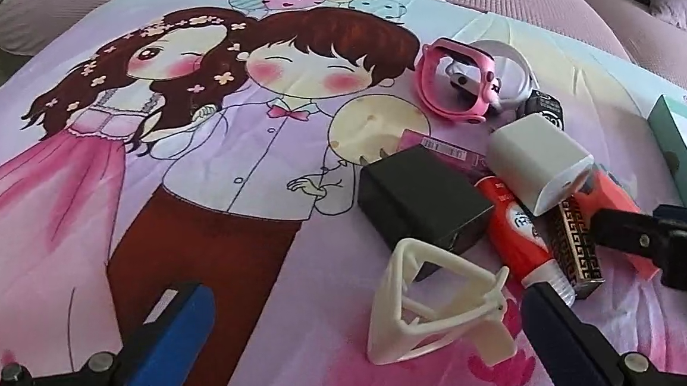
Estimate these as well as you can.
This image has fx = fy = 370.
Mirror the photo across its vertical centre line. From the white charger at pixel (538,159), which way is the black charger at pixel (419,197) now, right or left?
Right.

If a sheet slid horizontally across the camera's lens and covered the black charger at pixel (419,197) before the white charger at pixel (538,159), which side did it come in from, right or left?
Left.

Is the claim 'the red tube is not on the right side of the photo' correct?
No.

Cutting the print down the middle and keeping only the right piece, would you still have most of the red tube?
Yes.

